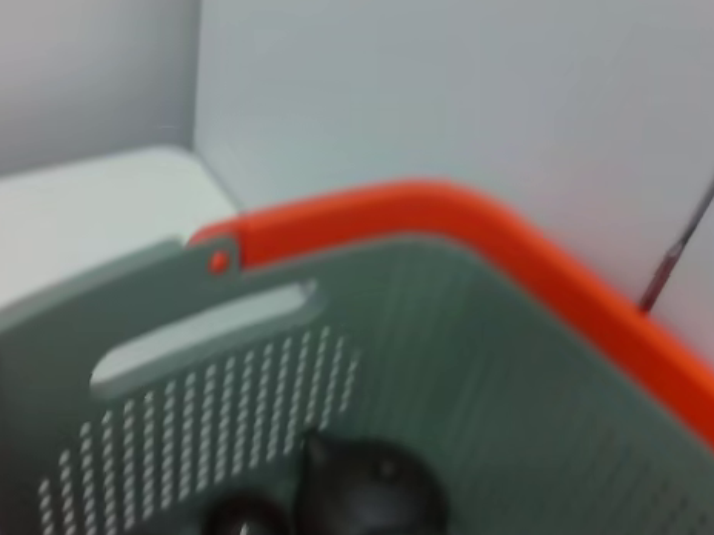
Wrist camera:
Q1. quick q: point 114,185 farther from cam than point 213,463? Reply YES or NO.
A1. YES

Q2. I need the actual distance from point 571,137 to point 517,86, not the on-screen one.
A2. 4.2 cm

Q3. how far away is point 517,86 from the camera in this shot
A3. 45.6 cm

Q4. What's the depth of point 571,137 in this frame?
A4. 43.2 cm

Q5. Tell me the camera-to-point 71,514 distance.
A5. 41.0 cm

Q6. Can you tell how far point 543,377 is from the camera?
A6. 42.6 cm

